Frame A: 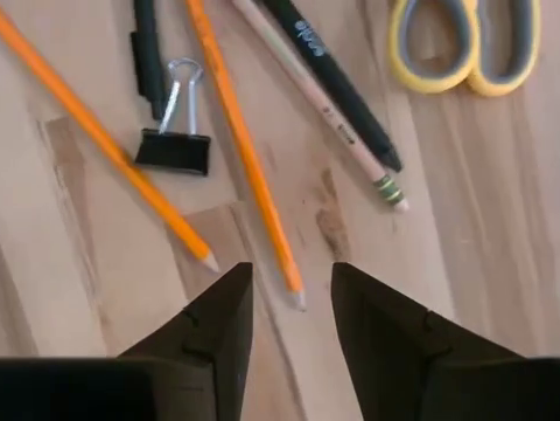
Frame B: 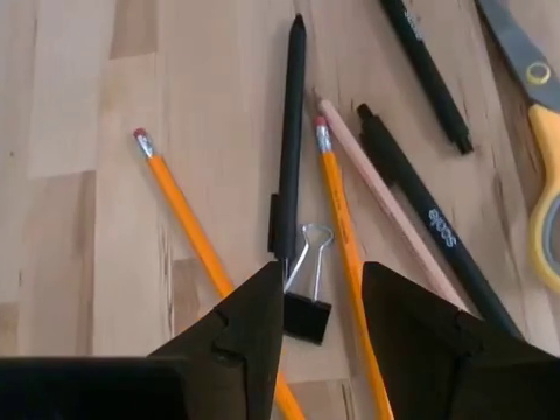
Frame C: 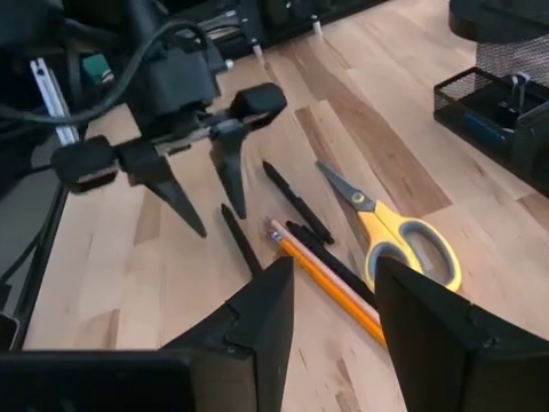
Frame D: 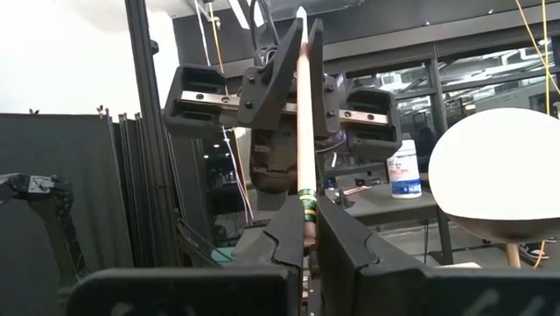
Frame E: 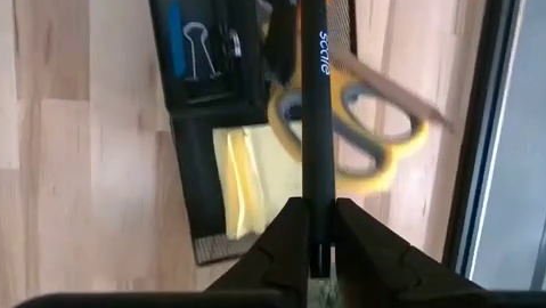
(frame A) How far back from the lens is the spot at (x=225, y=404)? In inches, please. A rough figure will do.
3 inches
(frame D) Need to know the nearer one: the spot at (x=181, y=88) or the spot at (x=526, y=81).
the spot at (x=181, y=88)
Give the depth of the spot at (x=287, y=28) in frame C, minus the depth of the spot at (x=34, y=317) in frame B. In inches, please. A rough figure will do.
17 inches
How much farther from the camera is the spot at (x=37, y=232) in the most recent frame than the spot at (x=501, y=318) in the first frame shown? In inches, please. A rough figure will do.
3 inches
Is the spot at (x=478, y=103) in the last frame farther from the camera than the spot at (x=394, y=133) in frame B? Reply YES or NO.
YES
